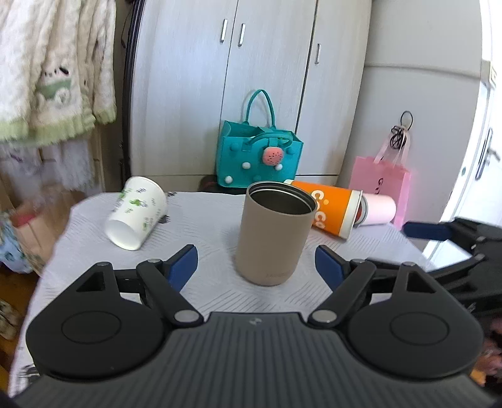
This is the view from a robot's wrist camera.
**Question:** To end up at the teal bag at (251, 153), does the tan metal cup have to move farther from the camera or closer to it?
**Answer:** farther

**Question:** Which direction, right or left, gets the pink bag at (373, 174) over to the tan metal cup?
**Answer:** left

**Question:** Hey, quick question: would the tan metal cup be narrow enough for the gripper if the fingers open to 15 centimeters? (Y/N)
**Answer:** Y.

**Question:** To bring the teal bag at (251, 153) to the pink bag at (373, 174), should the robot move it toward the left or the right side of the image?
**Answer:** right

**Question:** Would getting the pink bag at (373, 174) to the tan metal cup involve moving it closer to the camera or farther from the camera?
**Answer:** closer

